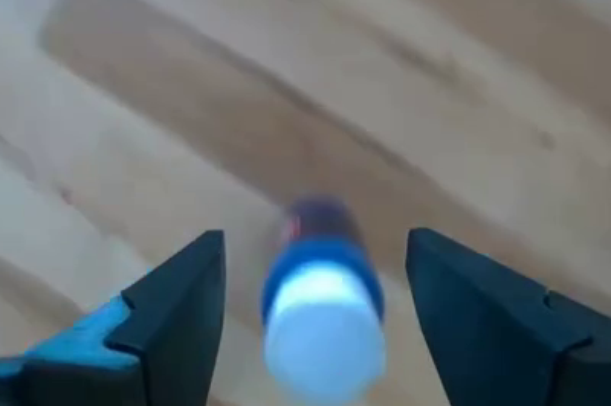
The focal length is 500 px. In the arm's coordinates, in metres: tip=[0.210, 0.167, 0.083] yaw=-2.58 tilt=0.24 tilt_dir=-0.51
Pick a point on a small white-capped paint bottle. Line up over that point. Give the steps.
Small white-capped paint bottle: at (318, 302)
Where the gripper would land: (333, 173)
Offset right in the image ≈ -0.002 m
Offset up in the image ≈ -0.013 m
Image right, in the arm's axes = (cos(yaw), sin(yaw)) = (cos(-2.58), sin(-2.58)) = (-0.846, -0.533)
Image up, in the arm's axes = (-sin(yaw), cos(yaw)) = (0.533, -0.846)
Move = offset right · image right + offset up · image up = -0.002 · (-0.846, -0.533) + (-0.013) · (0.533, -0.846) = (-0.005, 0.012) m
Target = tip + move = (0.210, 0.167) + (-0.005, 0.012) = (0.205, 0.179) m
Length of the move = √((-0.005)² + 0.012²) = 0.013 m
Lined up before the move (within 0.02 m)? 0.013 < 0.02, so yes
